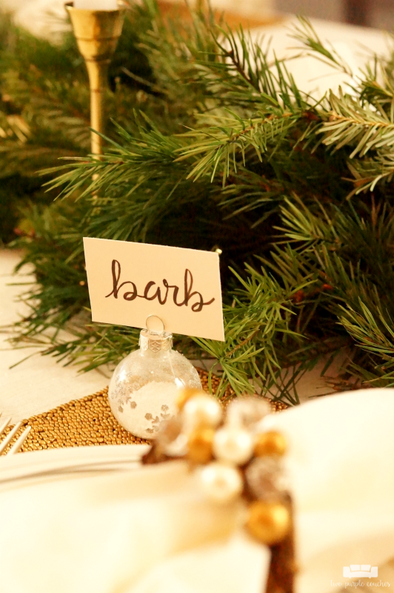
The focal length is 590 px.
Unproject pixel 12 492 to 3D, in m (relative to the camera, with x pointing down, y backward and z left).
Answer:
(0.07, -0.21, 0.07)

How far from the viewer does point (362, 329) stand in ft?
1.18

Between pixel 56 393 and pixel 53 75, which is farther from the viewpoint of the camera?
pixel 53 75

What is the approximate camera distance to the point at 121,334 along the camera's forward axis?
45 centimetres

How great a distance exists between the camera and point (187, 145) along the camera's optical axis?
1.32 ft

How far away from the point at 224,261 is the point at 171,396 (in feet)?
0.54

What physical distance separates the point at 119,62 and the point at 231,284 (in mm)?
348

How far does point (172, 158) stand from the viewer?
1.36ft

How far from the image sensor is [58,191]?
0.71 metres

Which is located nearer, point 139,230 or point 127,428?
point 127,428

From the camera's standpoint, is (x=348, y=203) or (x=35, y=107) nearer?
(x=348, y=203)

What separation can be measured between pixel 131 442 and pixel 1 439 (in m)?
0.08

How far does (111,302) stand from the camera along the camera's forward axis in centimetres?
36

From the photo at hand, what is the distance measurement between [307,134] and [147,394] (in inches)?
8.3

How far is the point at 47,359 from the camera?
1.65ft

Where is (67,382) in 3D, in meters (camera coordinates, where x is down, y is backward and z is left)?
(0.07, -0.47, 0.10)

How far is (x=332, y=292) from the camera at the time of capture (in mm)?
421

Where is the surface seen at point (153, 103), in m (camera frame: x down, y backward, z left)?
(-0.20, -0.62, 0.05)

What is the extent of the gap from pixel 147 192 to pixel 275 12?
68cm

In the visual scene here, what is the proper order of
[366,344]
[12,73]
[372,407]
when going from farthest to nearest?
[12,73] → [366,344] → [372,407]

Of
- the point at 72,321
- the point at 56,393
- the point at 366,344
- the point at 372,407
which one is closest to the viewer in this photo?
the point at 372,407

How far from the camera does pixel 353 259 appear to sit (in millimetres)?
433

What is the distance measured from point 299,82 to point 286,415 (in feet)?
1.33
